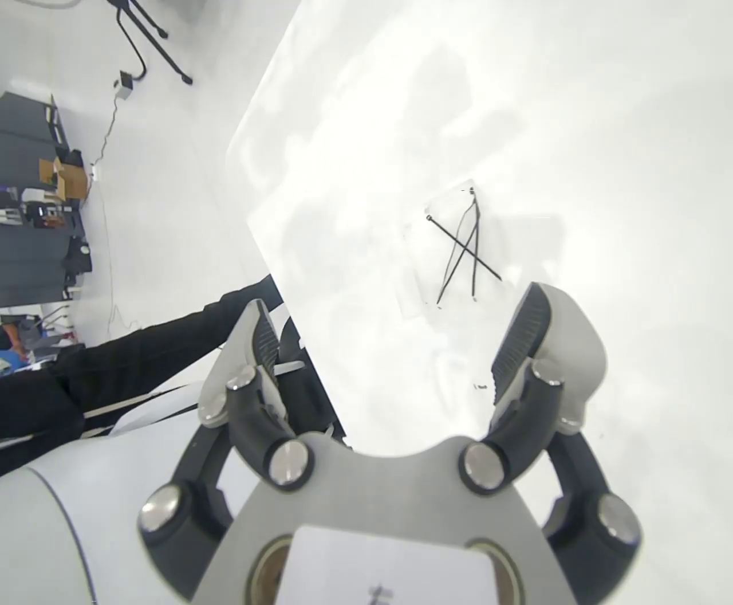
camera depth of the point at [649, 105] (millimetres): 161
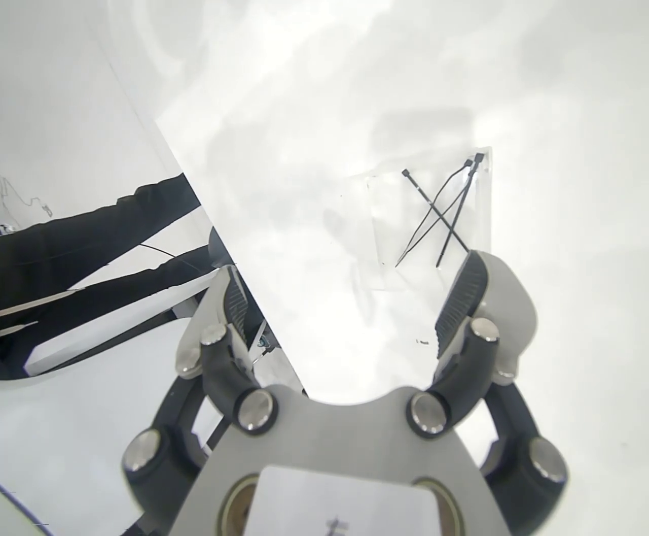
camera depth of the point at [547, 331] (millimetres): 174
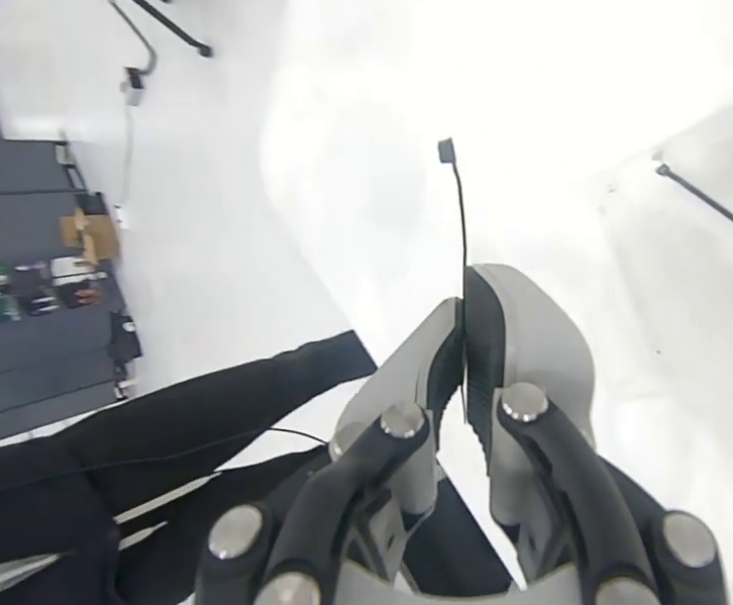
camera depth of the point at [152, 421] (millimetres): 869
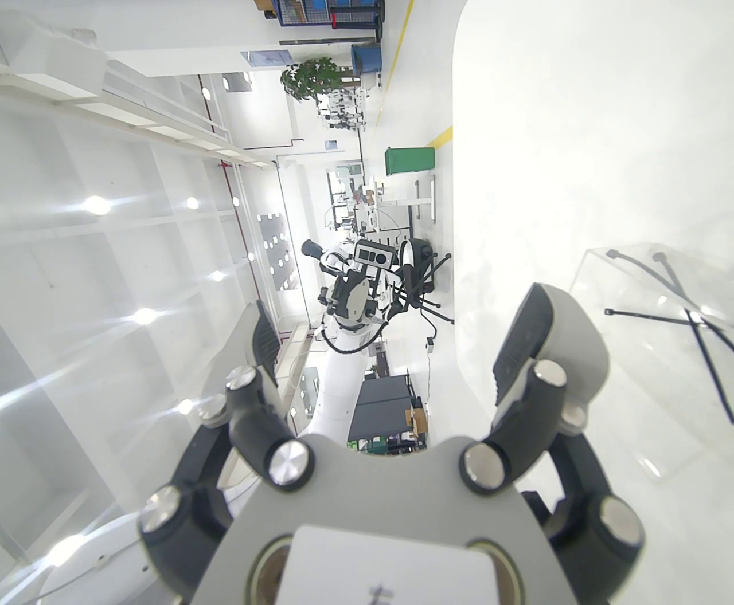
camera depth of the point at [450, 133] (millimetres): 2021
